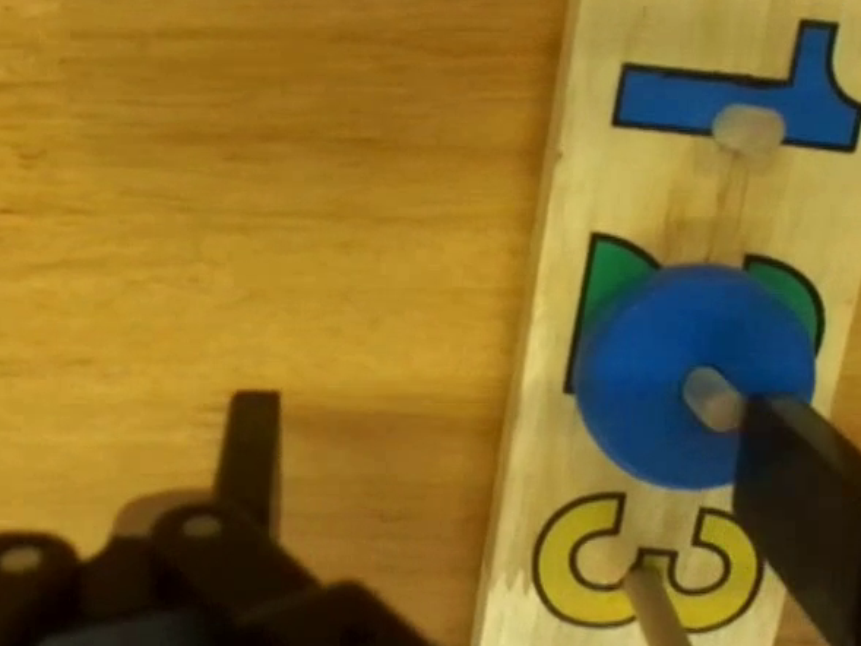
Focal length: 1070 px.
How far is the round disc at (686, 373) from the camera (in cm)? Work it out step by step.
True size ≈ 3.8 cm
Opposite edges: (608, 457), (766, 290)
Apparent size = √((766 - 608)² + (457 - 290)²) = 230 px
Distance from the camera = focal length · true size / apparent size = 1070 · 3.8 / 230 = 17.7 cm
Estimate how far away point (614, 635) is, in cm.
20.5
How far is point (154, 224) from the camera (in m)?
0.19
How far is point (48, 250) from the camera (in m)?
0.19
